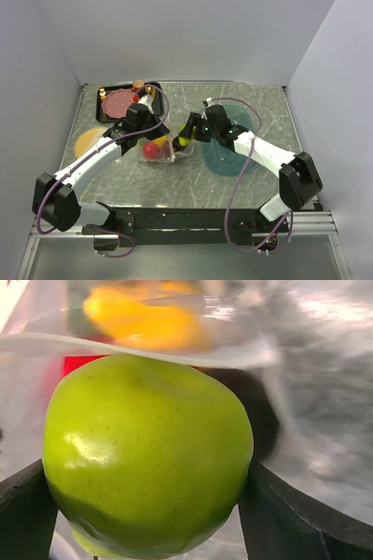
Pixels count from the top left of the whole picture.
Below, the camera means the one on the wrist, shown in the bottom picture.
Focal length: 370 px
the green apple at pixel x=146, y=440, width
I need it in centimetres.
about 7 centimetres
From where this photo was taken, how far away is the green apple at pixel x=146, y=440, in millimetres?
about 100 millimetres
